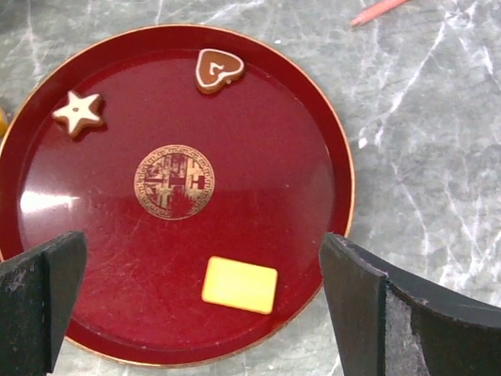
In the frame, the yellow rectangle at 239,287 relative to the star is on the right.
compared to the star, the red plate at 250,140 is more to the right in this shot.
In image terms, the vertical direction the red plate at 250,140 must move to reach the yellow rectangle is down.
